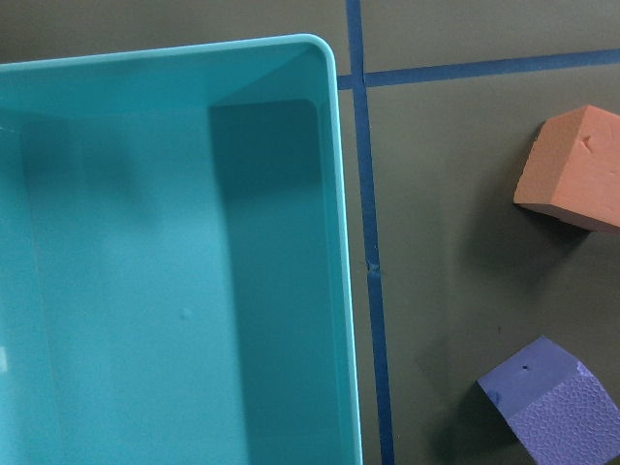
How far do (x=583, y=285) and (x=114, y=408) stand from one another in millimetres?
364

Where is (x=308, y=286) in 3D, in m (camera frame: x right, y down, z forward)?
(-0.001, 0.038, 0.334)

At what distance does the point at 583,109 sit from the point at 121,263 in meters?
0.325

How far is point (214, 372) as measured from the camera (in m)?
0.343

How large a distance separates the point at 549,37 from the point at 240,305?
0.290 meters

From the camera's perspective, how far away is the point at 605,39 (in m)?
0.309

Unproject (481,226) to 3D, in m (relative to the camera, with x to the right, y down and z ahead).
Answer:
(0.124, -0.006, 0.325)

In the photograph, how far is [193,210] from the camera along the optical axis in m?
0.331

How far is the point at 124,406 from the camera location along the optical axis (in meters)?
0.348

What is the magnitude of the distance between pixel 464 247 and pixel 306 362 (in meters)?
0.145

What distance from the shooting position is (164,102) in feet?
1.008

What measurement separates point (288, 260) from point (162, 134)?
0.129 m

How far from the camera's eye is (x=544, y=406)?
279 millimetres

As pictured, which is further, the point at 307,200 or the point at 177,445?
the point at 177,445

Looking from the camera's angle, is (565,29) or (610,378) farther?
(610,378)

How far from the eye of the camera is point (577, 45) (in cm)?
31.0

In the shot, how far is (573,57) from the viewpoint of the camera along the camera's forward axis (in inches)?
12.24

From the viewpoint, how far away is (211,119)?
32.4 cm

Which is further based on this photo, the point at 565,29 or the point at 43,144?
the point at 43,144

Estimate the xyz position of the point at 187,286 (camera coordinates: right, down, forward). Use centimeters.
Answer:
(-9.2, 3.8, 33.6)

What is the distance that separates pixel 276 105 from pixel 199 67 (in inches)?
3.43
